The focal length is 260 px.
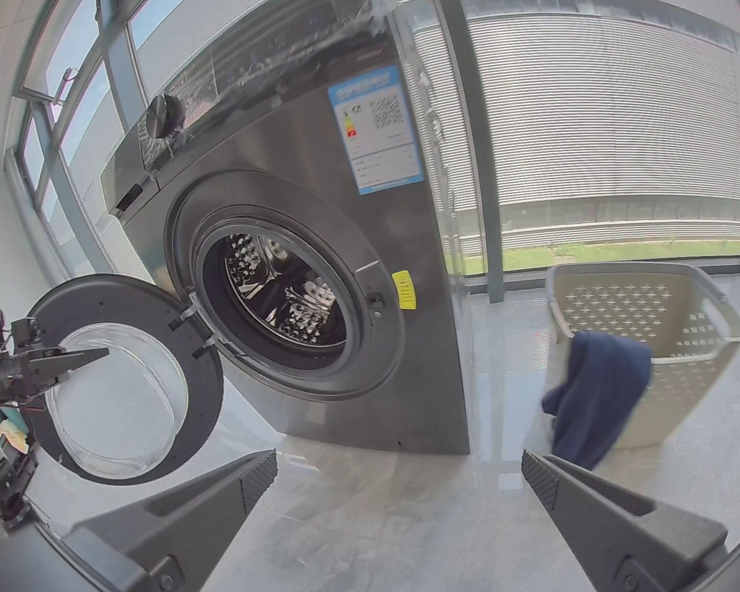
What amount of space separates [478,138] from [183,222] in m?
0.78

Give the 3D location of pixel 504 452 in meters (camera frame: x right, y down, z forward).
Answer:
(0.312, 0.364, 0.507)

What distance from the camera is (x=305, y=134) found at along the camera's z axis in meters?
0.24

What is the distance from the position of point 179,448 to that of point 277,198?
1.853ft

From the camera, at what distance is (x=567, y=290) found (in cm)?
48.8

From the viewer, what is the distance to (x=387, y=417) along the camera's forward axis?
50.0cm

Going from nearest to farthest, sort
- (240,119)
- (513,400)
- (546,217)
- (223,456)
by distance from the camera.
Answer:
(240,119) → (513,400) → (223,456) → (546,217)

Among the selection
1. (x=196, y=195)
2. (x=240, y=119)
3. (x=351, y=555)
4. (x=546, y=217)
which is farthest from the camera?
(x=546, y=217)

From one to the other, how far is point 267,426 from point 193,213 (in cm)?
72.8

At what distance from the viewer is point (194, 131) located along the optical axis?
0.863 ft

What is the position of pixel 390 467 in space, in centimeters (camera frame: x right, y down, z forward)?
(4.4, 42.3, 57.5)

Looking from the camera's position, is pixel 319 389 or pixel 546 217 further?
pixel 546 217

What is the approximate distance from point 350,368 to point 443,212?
0.979 feet

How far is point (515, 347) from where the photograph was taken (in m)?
0.76

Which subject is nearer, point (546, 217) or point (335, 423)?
point (335, 423)

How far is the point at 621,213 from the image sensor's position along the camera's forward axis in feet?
2.51

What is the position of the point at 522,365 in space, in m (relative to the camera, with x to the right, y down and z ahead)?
(0.455, 0.203, 0.694)

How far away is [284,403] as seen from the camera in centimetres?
59.9

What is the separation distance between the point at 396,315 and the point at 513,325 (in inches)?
27.24

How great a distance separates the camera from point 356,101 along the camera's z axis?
0.21 metres

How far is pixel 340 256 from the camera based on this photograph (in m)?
0.33

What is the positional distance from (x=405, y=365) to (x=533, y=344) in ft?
1.93

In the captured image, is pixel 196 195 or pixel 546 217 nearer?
pixel 196 195
